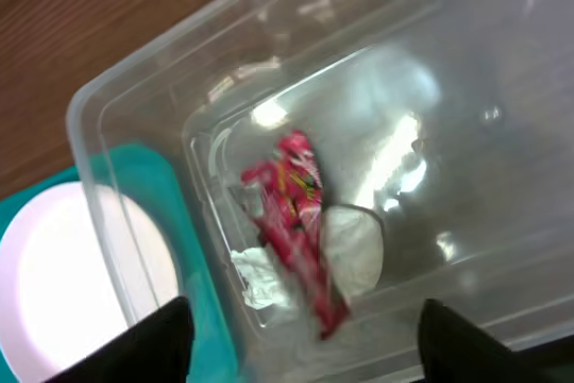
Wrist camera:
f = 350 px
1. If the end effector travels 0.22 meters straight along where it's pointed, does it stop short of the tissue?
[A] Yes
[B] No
[B] No
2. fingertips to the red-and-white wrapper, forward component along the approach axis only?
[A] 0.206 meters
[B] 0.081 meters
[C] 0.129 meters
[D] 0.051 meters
[C] 0.129 meters
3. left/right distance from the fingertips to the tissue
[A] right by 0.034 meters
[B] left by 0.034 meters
[B] left by 0.034 meters
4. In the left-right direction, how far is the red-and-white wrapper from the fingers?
left by 0.009 meters
